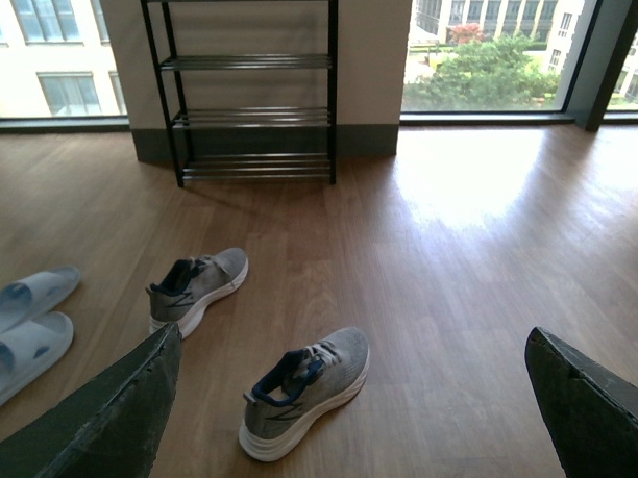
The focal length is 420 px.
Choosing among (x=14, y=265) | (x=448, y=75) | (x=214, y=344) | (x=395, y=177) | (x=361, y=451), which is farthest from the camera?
(x=448, y=75)

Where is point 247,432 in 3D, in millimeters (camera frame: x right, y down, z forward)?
(-99, 269, 569)

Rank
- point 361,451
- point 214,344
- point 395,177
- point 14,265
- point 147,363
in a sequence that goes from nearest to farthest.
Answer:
point 147,363
point 361,451
point 214,344
point 14,265
point 395,177

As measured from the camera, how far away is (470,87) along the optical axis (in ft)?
6.060

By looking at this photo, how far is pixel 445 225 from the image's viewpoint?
109.3 centimetres

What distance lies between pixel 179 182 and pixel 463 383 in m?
0.996

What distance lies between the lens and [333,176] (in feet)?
4.312

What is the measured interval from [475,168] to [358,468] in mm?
1126

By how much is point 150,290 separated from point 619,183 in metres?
1.418

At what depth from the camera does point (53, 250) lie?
98.3 centimetres

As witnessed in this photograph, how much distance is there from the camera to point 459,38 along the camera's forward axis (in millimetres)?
1749

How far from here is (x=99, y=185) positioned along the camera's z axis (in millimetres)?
1284

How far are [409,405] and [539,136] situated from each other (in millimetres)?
1477

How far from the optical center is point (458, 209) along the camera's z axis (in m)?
1.167

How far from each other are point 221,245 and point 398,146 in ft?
2.869

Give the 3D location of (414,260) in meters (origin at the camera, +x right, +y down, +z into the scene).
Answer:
(0.219, 0.050, 0.954)

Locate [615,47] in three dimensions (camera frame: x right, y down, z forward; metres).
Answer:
(1.136, -0.735, 1.582)

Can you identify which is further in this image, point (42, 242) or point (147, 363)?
point (42, 242)

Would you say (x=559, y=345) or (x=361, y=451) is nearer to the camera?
(x=559, y=345)

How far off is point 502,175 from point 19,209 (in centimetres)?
146.4

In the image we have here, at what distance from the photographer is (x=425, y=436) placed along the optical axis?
598 millimetres

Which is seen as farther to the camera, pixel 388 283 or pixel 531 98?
pixel 531 98

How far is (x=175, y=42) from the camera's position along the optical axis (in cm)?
126.1
